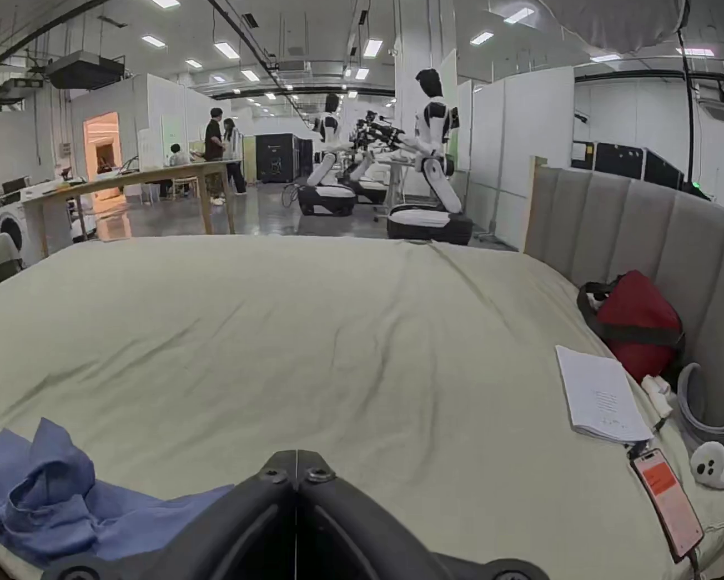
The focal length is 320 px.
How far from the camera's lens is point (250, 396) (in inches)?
14.17

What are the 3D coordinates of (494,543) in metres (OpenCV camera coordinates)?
(0.136, 0.223, 0.214)

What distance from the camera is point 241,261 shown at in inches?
32.78

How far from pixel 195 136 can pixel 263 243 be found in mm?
7758

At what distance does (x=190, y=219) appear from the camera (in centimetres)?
406.7

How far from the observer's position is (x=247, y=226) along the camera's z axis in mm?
3493

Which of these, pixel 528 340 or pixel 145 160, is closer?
pixel 528 340

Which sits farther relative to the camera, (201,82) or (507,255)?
(201,82)

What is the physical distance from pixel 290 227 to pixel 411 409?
3.306m

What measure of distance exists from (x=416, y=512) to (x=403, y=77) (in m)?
6.369

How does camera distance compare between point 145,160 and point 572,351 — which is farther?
point 145,160

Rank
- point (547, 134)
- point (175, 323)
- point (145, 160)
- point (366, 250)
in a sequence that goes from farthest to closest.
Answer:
point (547, 134) > point (145, 160) > point (366, 250) > point (175, 323)

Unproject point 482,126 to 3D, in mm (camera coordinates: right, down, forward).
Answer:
(1528, -1973, 3414)

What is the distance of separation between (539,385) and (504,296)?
328 millimetres

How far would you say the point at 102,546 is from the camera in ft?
0.401

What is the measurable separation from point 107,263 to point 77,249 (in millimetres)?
444

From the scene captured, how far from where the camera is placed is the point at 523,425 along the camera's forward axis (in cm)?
35.7

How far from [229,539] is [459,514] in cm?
27.5

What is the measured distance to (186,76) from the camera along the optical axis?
6.194 metres

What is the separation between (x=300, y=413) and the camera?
34.6 centimetres

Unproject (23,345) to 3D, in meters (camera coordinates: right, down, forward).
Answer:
(-0.651, 0.093, 0.355)

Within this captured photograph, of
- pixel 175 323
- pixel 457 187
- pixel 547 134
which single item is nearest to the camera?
pixel 175 323

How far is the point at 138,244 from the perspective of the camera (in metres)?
1.004
